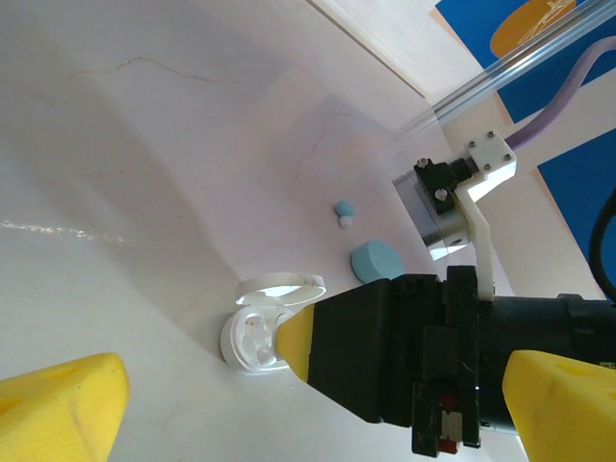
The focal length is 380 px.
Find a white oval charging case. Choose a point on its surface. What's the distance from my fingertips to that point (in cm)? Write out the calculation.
Where the fingertips would meet: at (314, 371), depth ≈ 9.4 cm
White oval charging case: at (248, 332), depth ≈ 22.1 cm
Ahead = object depth - fingertip depth = 22.1 - 9.4 = 12.7 cm
Right of the fingertips ≈ -3.6 cm
Down from the fingertips ≈ 2.5 cm
Distance = √(ahead² + right² + down²) = √(12.7² + (-3.6)² + 2.5²) = 13.4 cm
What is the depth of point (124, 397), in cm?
9.4
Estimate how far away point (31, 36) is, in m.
0.218
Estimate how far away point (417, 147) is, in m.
0.663
